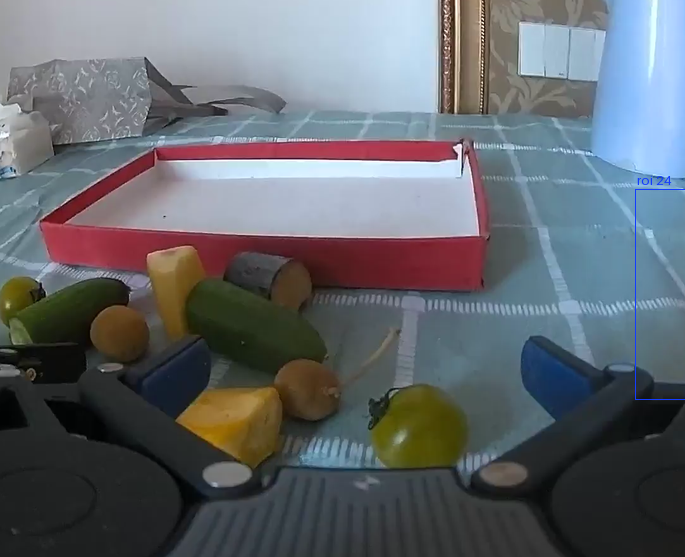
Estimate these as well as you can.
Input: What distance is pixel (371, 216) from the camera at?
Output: 35.6 cm
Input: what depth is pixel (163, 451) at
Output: 6.5 cm
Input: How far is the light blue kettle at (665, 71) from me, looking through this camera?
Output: 37.9 cm
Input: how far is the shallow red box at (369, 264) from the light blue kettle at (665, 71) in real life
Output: 40.4 cm
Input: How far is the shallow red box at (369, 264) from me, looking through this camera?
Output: 26.3 cm
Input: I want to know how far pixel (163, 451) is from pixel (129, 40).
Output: 103.1 cm
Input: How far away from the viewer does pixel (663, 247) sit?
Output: 29.3 cm
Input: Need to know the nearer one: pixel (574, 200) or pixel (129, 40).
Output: Pixel (574, 200)
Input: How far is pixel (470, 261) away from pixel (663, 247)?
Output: 17.4 cm
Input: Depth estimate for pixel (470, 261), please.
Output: 25.3 cm
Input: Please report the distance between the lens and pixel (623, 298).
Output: 24.9 cm
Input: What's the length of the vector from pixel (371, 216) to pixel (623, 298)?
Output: 19.2 cm
